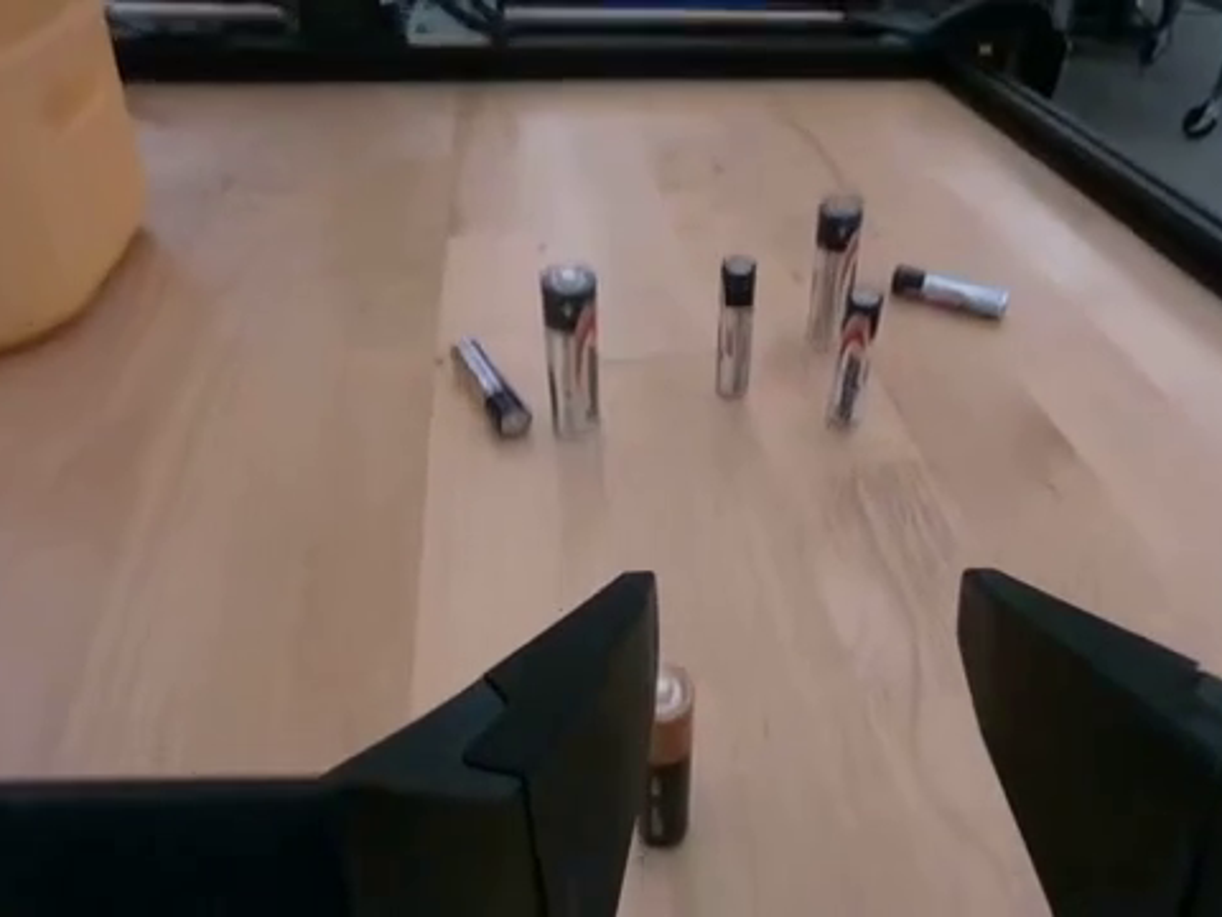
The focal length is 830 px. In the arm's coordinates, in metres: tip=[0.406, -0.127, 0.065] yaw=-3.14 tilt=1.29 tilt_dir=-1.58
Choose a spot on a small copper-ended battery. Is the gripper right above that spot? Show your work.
Small copper-ended battery: pixel (665, 813)
Spot straight below the gripper: (765, 855)
Offset right in the image ≈ -0.018 m
Offset up in the image ≈ 0.000 m
Image right, in the arm's axes = (cos(yaw), sin(yaw)) = (cos(-3.14), sin(-3.14)) = (-1.000, -0.002)
Image up, in the arm's axes = (-sin(yaw), cos(yaw)) = (0.002, -1.000)
Move = offset right × image right + offset up × image up = -0.018 × (-1.000, -0.002) + 0.000 × (0.002, -1.000) = (0.018, 0.000) m
Goal = tip + move = (0.406, -0.127) + (0.018, 0.000) = (0.424, -0.127) m
Distance to move = √(0.018² + 0.000²) = 0.018 m
Lined up (within 0.02 m)? 0.018 < 0.02, so yes
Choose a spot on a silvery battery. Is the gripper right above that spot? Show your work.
Silvery battery: pixel (841, 207)
Spot straight below the gripper: (765, 855)
Offset right in the image ≈ 0.023 m
Offset up in the image ≈ 0.172 m
Image right, in the arm's axes = (cos(yaw), sin(yaw)) = (cos(-3.14), sin(-3.14)) = (-1.000, -0.002)
Image up, in the arm's axes = (-sin(yaw), cos(yaw)) = (0.002, -1.000)
Move = offset right × image right + offset up × image up = 0.023 × (-1.000, -0.002) + 0.172 × (0.002, -1.000) = (-0.023, -0.172) m
Goal = tip + move = (0.406, -0.127) + (-0.023, -0.172) = (0.383, -0.299) m
Distance to move = √((-0.023)² + (-0.172)²) = 0.174 m
Lined up (within 0.02 m)? 0.174 ≥ 0.02, so no
